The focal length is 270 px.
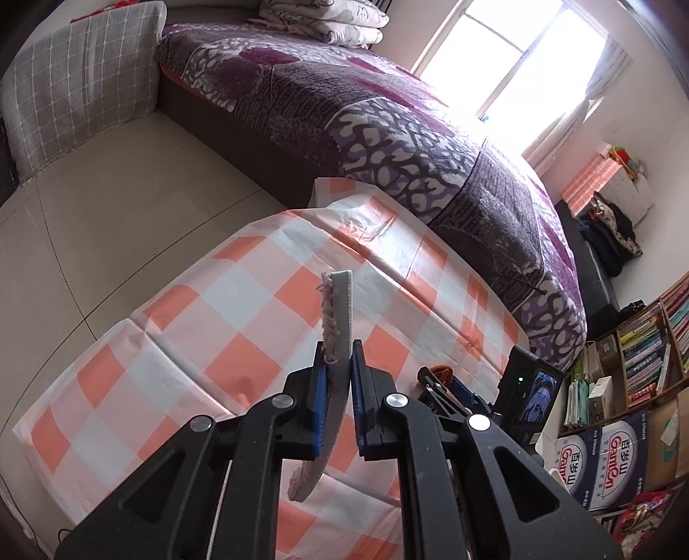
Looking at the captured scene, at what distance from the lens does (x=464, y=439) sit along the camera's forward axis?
0.201ft

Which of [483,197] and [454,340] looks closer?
[454,340]

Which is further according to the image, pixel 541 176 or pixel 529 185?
pixel 541 176

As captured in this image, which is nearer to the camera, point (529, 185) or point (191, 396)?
point (191, 396)

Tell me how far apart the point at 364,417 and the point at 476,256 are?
48.2 cm

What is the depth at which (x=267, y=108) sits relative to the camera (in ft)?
1.64

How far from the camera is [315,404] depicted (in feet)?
0.25

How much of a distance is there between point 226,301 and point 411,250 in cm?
28.1

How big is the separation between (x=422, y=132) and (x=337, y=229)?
0.36 metres

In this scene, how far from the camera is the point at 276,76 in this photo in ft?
1.51

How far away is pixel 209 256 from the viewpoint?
287 mm

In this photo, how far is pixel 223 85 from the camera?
50.3cm

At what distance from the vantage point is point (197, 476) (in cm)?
4.4

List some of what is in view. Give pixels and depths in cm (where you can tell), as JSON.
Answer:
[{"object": "peel", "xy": [443, 371], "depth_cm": 30.1}, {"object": "tablecloth", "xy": [206, 310], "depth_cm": 24.0}, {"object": "bookshelf", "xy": [646, 344]}]

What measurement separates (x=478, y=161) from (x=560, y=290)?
0.37 meters

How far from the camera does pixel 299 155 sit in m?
0.53

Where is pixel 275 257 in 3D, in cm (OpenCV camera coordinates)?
(-7.4, -3.2, 30.3)

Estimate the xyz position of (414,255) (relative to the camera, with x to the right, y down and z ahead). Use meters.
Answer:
(0.116, -0.046, 0.398)
